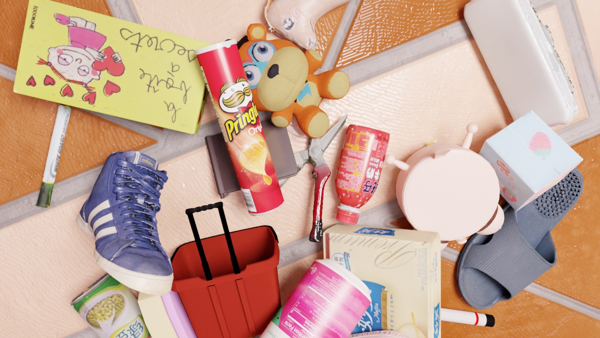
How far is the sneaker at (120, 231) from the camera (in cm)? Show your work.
Edge pixels: (132, 150), (140, 292)
Physical size across the line of sight ≈ 17.3 cm
Size in pixels = √((140 - 132)² + (292 - 150)²) = 142 px
Focal length ≈ 430 px
Depth = focal length · physical size / size in pixels = 430 · 17.3 / 142 = 52.4 cm
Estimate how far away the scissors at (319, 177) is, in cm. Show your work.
Edge pixels: (342, 116), (315, 242)
Physical size across the line of sight ≈ 18.4 cm
Size in pixels = √((342 - 315)² + (242 - 116)²) = 129 px
Depth = focal length · physical size / size in pixels = 430 · 18.4 / 129 = 61.3 cm
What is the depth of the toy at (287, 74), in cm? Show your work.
Edge pixels: (240, 46), (343, 97)
Physical size across the line of sight ≈ 15.4 cm
Size in pixels = √((343 - 240)² + (97 - 46)²) = 115 px
Depth = focal length · physical size / size in pixels = 430 · 15.4 / 115 = 57.6 cm
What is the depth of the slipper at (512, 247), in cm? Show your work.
Edge pixels: (457, 285), (583, 187)
Physical size across the line of sight ≈ 23.5 cm
Size in pixels = √((583 - 457)² + (285 - 187)²) = 160 px
Depth = focal length · physical size / size in pixels = 430 · 23.5 / 160 = 63.2 cm
